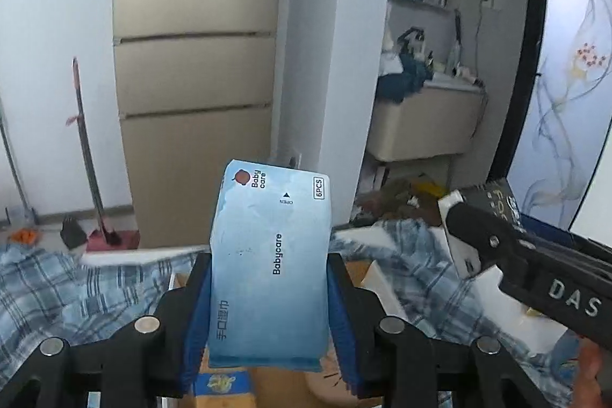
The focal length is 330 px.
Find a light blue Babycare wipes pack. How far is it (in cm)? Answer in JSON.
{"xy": [272, 266], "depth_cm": 11.3}
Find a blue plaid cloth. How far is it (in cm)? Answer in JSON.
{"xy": [17, 298], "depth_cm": 28.6}
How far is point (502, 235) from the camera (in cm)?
12.6
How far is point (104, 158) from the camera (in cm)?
150.6
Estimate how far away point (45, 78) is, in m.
1.220
